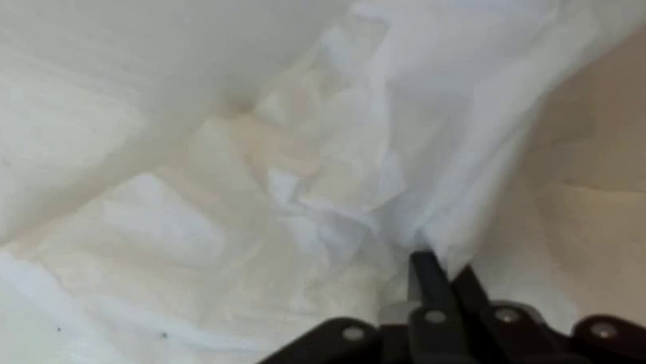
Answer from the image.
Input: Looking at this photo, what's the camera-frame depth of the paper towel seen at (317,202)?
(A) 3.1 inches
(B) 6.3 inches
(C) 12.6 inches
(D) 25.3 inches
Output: (B) 6.3 inches
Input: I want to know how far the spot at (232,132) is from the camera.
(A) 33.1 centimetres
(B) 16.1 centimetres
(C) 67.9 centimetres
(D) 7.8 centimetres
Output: (B) 16.1 centimetres
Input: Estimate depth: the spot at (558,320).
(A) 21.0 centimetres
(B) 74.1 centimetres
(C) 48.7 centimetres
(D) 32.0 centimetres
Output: (A) 21.0 centimetres
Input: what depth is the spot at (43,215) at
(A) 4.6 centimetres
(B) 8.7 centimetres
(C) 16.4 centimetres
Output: (C) 16.4 centimetres
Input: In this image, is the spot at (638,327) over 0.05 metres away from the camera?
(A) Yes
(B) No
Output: (A) Yes
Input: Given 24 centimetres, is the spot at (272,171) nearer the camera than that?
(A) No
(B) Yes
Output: (B) Yes
